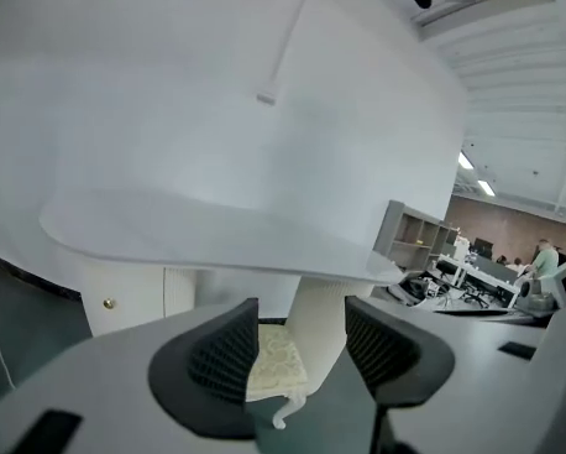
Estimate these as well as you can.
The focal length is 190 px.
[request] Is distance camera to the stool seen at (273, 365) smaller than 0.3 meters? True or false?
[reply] false
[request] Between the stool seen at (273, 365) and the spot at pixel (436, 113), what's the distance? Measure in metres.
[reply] 2.013
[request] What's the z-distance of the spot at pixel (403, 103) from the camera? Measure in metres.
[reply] 0.971
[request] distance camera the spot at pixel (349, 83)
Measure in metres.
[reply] 0.823
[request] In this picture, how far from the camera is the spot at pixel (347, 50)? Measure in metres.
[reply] 0.748
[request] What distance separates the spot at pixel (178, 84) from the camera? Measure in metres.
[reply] 0.617
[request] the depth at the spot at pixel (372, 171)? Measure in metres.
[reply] 1.060
